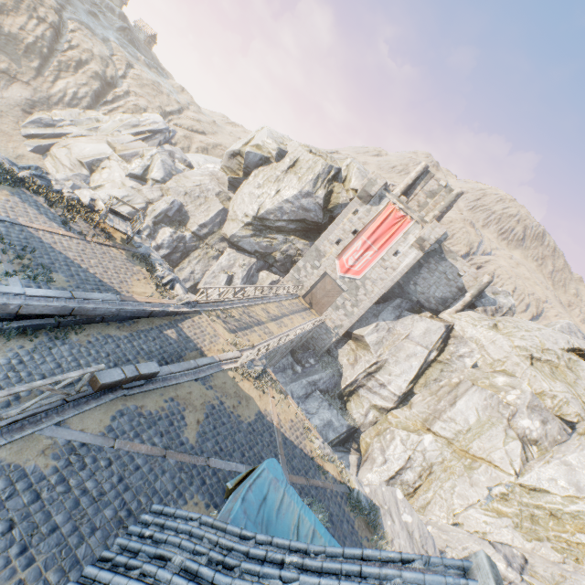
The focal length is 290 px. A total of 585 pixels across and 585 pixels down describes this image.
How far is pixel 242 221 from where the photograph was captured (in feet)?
112

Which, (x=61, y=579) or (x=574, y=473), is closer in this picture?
(x=61, y=579)

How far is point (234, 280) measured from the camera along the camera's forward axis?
33188 mm

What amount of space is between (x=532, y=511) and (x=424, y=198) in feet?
93.4

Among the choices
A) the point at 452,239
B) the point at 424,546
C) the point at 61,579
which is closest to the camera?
the point at 61,579

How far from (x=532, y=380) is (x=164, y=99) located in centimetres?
7350

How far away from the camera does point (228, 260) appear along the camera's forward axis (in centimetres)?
3412

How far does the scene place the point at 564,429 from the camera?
66.0 feet

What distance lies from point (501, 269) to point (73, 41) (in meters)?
84.9

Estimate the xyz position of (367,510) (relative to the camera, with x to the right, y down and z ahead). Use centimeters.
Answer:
(318, 920, 1234)

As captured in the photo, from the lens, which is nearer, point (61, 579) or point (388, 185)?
point (61, 579)

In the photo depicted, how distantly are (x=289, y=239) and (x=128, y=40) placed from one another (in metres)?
73.9

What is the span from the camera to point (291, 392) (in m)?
27.5

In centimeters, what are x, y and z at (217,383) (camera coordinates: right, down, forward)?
(-316, 381, 1227)

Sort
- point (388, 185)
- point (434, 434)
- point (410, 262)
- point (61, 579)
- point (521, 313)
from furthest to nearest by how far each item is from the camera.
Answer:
point (388, 185) > point (521, 313) > point (410, 262) > point (434, 434) > point (61, 579)

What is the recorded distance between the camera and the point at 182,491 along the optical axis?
795 centimetres

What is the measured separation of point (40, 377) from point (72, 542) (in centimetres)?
516

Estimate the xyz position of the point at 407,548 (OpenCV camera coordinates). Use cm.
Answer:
(473, 1058, 1207)

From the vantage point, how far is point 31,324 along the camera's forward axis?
9570 millimetres

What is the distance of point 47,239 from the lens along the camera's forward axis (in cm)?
1178

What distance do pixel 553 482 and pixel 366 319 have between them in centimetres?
1839

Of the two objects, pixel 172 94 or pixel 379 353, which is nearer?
pixel 379 353

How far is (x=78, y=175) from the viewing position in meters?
33.2
